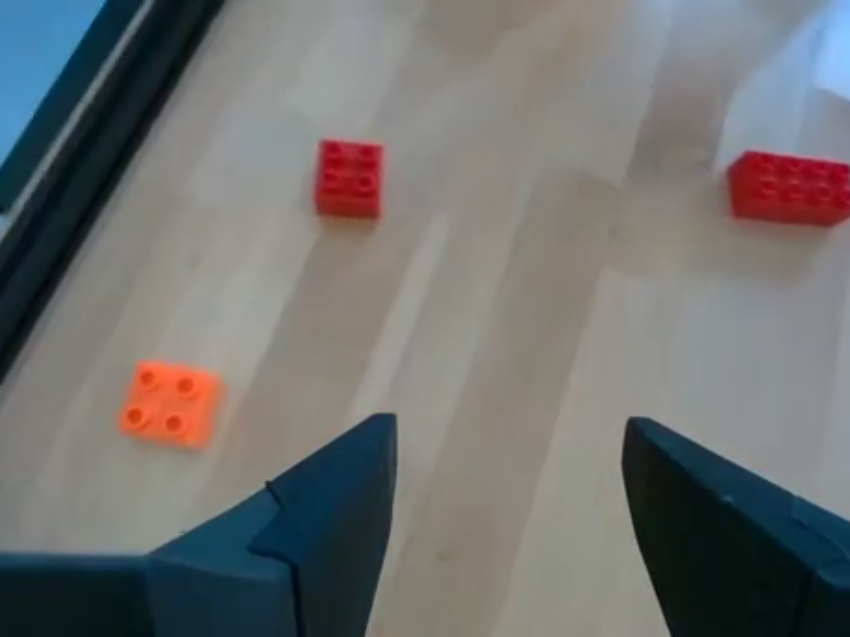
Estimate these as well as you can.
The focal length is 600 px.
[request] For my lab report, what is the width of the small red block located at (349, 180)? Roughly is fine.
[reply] 3 cm.
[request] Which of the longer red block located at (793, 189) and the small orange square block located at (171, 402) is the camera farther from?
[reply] The longer red block.
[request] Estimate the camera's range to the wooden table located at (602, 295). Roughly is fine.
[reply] 32 cm.
